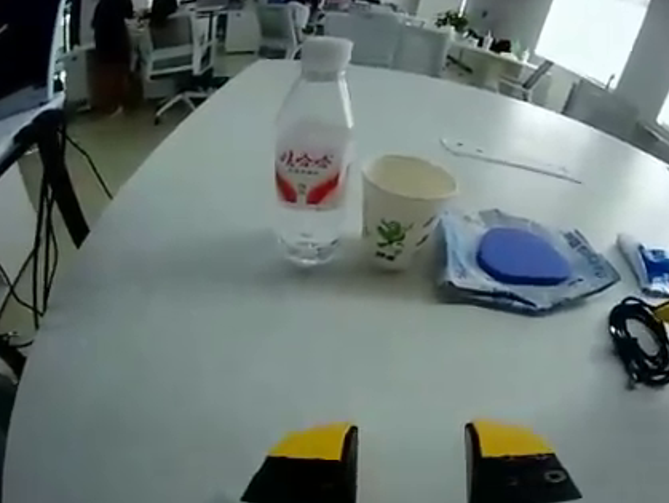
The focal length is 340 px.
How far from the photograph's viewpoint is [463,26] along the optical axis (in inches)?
112.65

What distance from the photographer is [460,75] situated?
435.7 cm

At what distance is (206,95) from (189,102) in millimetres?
172

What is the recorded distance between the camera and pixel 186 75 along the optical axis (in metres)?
2.499

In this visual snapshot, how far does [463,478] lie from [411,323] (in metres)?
0.122

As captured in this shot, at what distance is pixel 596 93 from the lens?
1.554 meters

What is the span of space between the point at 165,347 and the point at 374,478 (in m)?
0.167

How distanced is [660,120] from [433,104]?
2716 millimetres

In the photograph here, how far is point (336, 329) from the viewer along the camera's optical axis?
23.9 cm

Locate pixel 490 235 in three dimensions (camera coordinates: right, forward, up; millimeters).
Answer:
(155, 310, 18)

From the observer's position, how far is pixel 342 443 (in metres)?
0.090

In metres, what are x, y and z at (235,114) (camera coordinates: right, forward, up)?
(-0.186, 0.550, 0.242)

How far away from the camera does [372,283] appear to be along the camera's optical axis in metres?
0.275

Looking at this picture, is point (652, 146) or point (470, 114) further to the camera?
point (652, 146)

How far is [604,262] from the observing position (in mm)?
279

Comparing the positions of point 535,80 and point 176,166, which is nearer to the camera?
point 176,166

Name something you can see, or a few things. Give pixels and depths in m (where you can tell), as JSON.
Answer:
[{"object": "tissue pack", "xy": [655, 264], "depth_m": 0.300}, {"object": "white table", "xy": [179, 361], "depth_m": 0.210}, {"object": "water bottle", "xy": [313, 154]}, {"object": "bag", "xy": [518, 259], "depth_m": 0.292}, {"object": "paper cup", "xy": [406, 211], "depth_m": 0.241}, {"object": "cable", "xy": [645, 340]}]

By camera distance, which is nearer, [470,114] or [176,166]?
[176,166]
